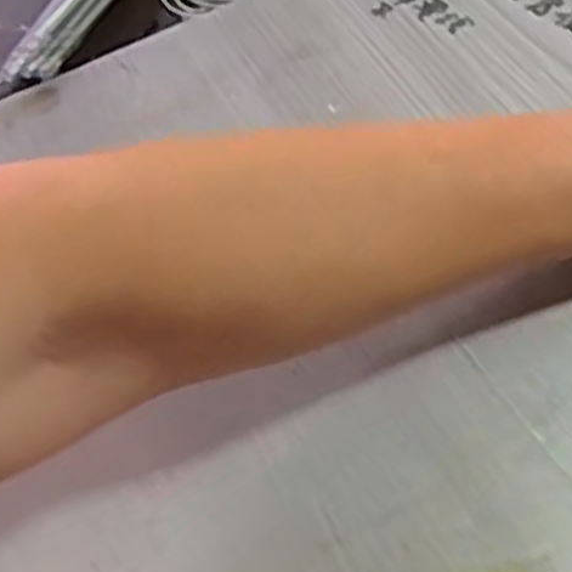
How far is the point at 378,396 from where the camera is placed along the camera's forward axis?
350 mm

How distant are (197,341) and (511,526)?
0.432 feet

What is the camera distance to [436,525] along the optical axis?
1.070 ft

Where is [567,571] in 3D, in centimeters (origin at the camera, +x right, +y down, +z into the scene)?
(9.4, 9.5, 31.7)

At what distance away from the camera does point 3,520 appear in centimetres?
32.9

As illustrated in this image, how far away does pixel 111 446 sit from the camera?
33.8 centimetres

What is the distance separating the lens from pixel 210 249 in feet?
0.861

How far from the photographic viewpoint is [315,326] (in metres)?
0.296

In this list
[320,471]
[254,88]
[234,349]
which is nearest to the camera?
[234,349]

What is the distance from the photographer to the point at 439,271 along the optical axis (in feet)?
1.001

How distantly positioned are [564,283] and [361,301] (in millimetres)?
113

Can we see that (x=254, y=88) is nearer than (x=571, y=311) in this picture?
No

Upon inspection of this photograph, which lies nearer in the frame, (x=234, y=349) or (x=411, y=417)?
(x=234, y=349)

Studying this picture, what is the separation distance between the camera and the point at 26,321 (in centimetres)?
24.0

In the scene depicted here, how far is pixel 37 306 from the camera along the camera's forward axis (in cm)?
24.0

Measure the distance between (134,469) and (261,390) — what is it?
54 mm

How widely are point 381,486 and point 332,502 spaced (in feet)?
0.061

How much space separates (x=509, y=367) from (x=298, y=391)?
0.079 meters

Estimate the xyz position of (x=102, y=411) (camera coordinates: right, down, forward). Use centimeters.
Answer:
(-5.3, 3.6, 27.3)

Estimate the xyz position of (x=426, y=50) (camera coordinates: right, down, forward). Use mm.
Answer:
(66, -111, 436)

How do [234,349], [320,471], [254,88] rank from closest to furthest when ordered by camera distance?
1. [234,349]
2. [320,471]
3. [254,88]

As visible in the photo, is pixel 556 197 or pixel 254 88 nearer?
pixel 556 197
